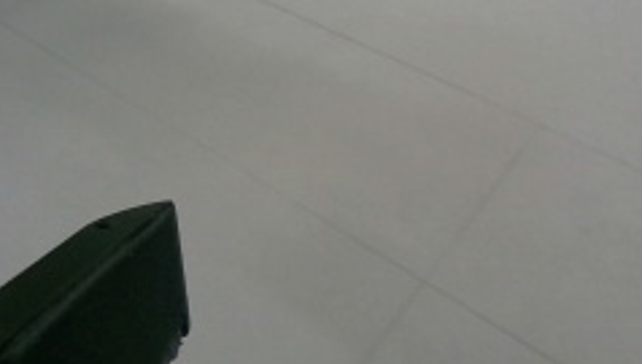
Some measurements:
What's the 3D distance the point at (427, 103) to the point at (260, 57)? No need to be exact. The distance is about 9 cm.
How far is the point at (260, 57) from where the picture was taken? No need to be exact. The camera is 31 cm from the point at (260, 57).
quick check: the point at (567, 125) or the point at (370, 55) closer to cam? The point at (567, 125) is in front.
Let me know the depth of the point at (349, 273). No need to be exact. Maybe 23 cm.
